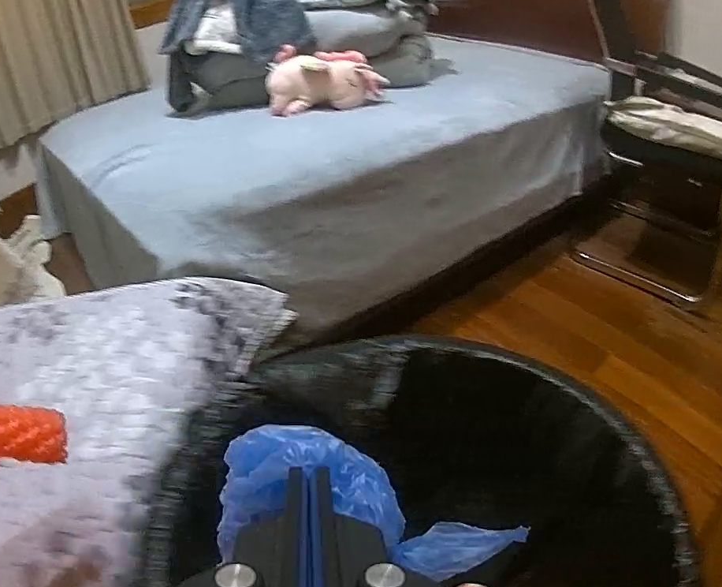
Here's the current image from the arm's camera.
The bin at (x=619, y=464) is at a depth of 284 mm.
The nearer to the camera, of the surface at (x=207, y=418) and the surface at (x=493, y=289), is the surface at (x=207, y=418).
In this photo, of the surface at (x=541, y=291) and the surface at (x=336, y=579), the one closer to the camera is the surface at (x=336, y=579).
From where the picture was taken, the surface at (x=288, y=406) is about 326 mm away.
